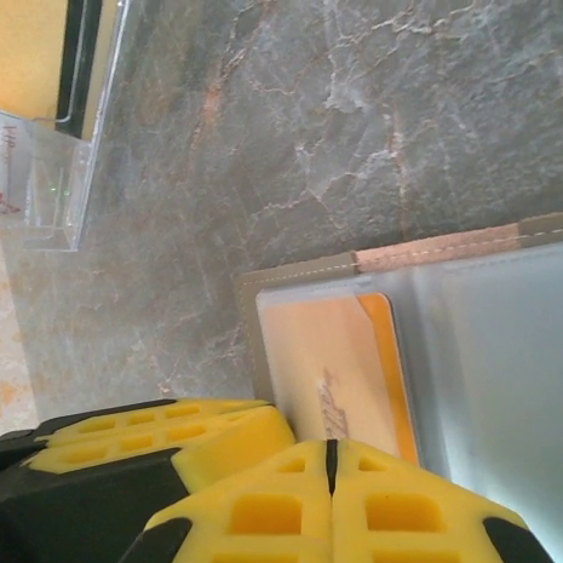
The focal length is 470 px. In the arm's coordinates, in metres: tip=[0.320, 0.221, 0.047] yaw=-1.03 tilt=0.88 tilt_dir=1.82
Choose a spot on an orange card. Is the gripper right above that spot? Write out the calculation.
Orange card: pixel (331, 375)
Where the gripper would land: (410, 427)
Error right in the picture ≈ -0.028 m
Error up in the picture ≈ 0.003 m
Picture right, in the arm's axes = (cos(yaw), sin(yaw)) = (cos(-1.03), sin(-1.03)) = (0.515, -0.857)
Picture up, in the arm's axes = (-sin(yaw), cos(yaw)) = (0.857, 0.515)
Move = error right × picture right + error up × picture up = -0.028 × (0.515, -0.857) + 0.003 × (0.857, 0.515) = (-0.012, 0.026) m
Target = tip + move = (0.320, 0.221) + (-0.012, 0.026) = (0.308, 0.247) m
Length of the move = √((-0.012)² + 0.026²) = 0.029 m
Lined up (within 0.02 m)? 0.029 ≥ 0.02, so no
